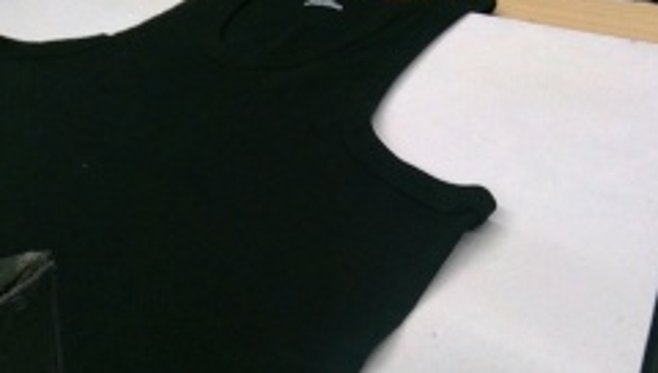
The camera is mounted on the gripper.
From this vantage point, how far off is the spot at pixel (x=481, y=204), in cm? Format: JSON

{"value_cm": 26.0}

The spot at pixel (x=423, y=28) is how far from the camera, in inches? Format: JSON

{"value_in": 15.5}

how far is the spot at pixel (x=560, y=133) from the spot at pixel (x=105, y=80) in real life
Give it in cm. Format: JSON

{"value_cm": 27.7}

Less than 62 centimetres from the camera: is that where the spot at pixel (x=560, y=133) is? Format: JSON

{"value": true}

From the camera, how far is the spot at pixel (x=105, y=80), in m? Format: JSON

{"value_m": 0.387}

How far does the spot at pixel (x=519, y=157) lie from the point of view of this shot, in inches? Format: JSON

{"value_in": 11.5}

